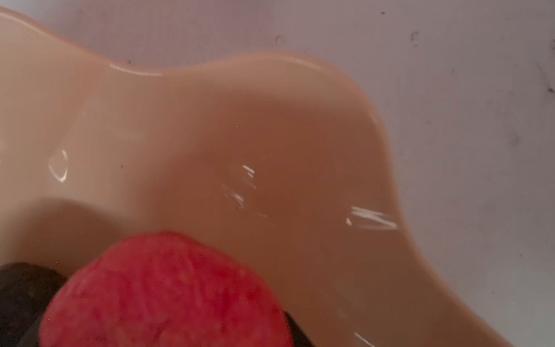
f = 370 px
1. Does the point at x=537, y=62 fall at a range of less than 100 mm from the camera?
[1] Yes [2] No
2
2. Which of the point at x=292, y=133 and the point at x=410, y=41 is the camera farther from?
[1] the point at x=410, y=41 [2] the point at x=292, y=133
1
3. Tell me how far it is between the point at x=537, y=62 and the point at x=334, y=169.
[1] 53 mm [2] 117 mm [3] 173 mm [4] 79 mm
2
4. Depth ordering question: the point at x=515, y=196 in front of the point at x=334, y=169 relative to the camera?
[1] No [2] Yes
1
